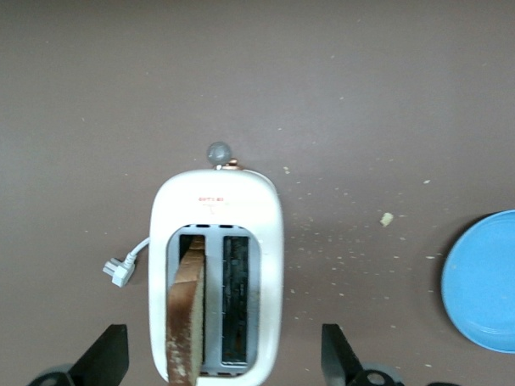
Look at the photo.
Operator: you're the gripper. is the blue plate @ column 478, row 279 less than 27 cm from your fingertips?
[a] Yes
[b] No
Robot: b
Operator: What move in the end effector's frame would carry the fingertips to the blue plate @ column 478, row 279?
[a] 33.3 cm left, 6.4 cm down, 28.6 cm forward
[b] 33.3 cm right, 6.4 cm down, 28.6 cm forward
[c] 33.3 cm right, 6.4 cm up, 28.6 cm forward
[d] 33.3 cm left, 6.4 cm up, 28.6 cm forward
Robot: b
